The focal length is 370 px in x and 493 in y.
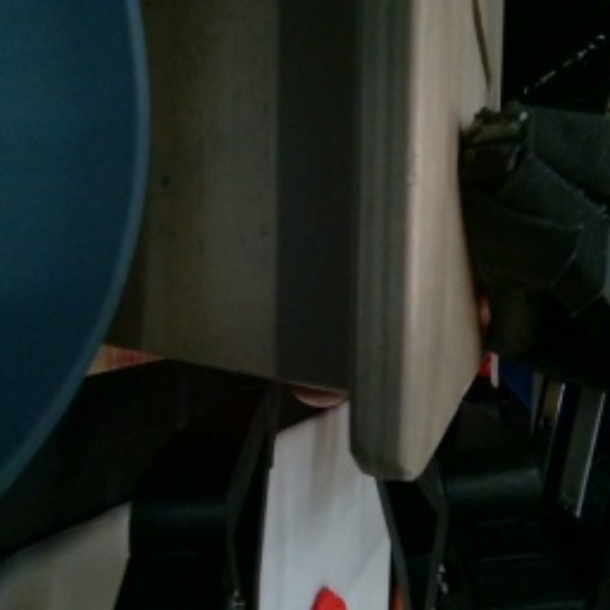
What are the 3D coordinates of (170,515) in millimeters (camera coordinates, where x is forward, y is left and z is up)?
(71, 26, -30)

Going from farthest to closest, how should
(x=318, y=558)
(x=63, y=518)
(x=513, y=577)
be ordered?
(x=318, y=558) → (x=63, y=518) → (x=513, y=577)

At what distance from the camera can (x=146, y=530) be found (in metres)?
0.071

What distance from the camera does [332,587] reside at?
27.3 centimetres

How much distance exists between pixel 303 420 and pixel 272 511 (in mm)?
47

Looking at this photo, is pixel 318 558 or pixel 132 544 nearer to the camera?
pixel 132 544

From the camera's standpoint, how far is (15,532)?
11.4 cm

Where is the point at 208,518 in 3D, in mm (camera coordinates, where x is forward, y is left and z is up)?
(71, 19, -30)

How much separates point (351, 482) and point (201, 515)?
24.6 cm

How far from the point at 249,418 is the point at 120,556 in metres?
0.083

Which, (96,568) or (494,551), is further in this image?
(96,568)

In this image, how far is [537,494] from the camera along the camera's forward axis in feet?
0.240

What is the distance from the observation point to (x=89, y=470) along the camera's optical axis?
0.134m

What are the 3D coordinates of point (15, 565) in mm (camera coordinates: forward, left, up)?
(111, 88, -58)

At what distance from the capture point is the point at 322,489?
25.9 cm

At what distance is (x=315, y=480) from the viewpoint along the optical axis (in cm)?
25.2

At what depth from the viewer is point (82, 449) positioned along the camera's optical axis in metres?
0.132

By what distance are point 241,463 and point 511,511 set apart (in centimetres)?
5.6

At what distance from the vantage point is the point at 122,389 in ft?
0.481

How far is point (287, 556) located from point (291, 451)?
47mm

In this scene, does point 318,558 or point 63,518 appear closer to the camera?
point 63,518

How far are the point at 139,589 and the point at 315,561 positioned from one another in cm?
20.8

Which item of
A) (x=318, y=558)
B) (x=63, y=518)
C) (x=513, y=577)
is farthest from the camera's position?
(x=318, y=558)
